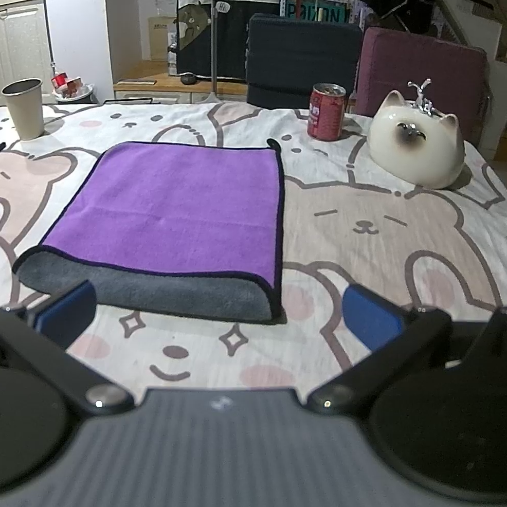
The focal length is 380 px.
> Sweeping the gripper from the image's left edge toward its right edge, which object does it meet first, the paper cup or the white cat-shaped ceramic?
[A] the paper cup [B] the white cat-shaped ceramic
A
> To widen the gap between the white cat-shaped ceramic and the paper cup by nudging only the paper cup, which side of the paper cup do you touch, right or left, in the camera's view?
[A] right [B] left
A
